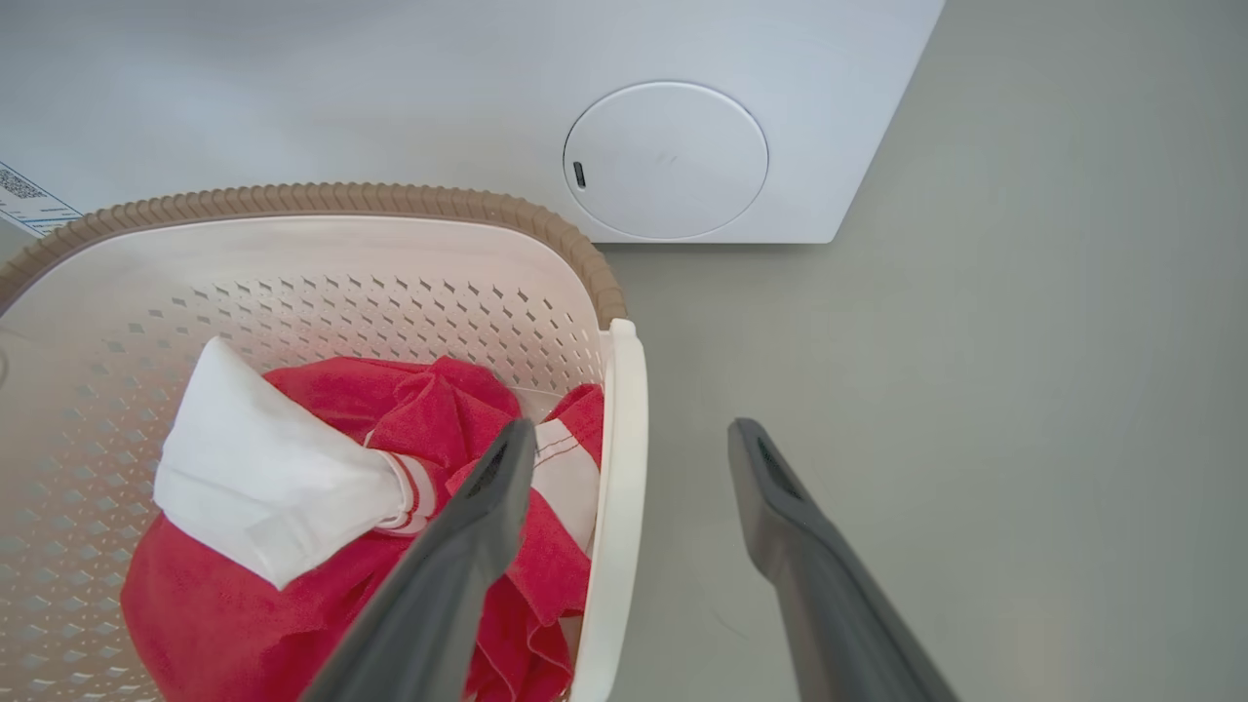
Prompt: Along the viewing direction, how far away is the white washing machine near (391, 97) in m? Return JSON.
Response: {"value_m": 0.189}

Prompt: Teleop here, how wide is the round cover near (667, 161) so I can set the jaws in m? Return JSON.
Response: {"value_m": 0.092}

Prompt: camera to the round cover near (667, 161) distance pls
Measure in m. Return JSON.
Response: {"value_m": 0.217}

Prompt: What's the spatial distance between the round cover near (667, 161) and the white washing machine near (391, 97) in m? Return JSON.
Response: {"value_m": 0.118}

